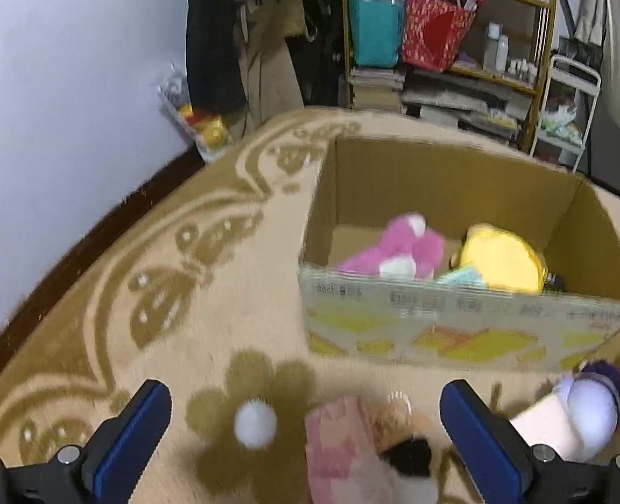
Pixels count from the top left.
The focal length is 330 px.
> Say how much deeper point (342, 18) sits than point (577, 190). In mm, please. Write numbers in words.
Seven hundred ten millimetres.
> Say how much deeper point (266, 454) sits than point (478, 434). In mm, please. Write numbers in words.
One hundred twenty-four millimetres.
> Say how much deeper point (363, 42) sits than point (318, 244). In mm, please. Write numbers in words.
Seven hundred six millimetres.
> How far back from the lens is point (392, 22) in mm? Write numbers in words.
Eight hundred forty-three millimetres.
